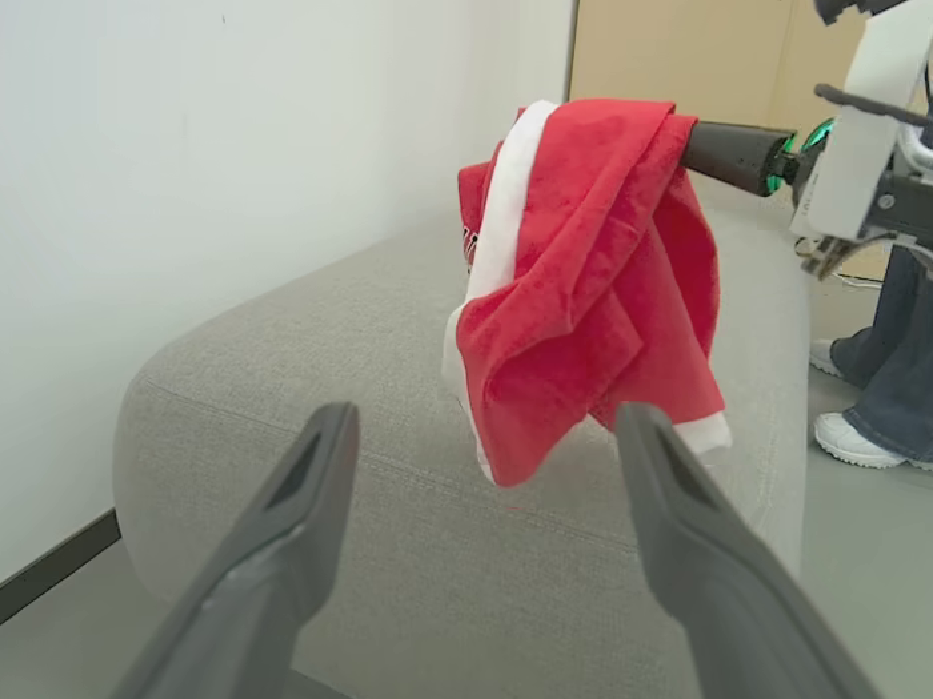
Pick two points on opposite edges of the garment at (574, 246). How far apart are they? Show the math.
Real size: about 14.8 cm
Endpoints: (564, 105), (587, 415)
Size in the image = sqrt((587 - 564)^2 + (415 - 105)^2) = 311 px
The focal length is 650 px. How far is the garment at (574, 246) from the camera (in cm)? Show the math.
Distance = focal length * real size / size in the image = 650 * 14.8 / 311 = 30.9 cm
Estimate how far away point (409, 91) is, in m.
1.173
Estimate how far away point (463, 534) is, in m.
0.412
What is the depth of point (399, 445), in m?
0.441
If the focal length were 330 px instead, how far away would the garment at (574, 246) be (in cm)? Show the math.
Distance = focal length * real size / size in the image = 330 * 14.8 / 311 = 15.7 cm
